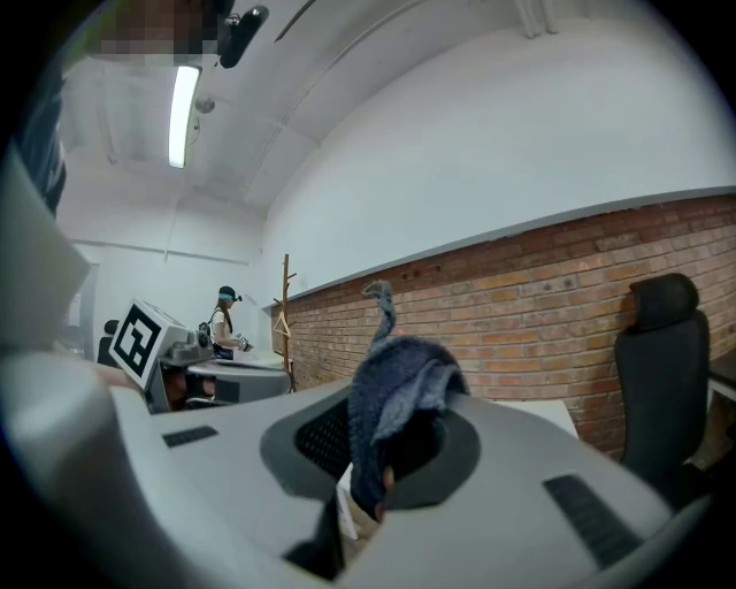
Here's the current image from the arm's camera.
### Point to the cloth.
column 391, row 396

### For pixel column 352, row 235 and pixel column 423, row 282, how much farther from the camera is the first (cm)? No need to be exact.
About 18 cm

